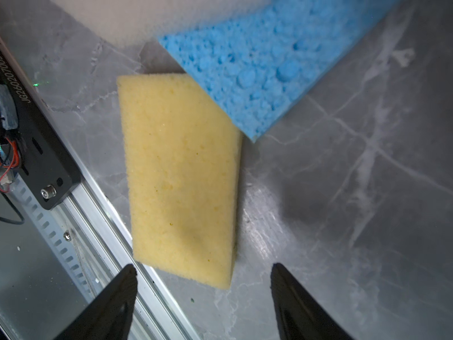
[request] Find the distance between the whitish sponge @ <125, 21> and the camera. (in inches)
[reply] 2.5 inches
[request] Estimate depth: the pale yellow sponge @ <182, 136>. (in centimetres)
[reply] 9.8 centimetres
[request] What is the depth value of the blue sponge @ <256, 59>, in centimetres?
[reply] 6.5 centimetres
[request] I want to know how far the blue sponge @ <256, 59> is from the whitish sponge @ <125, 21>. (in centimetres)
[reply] 4.5 centimetres
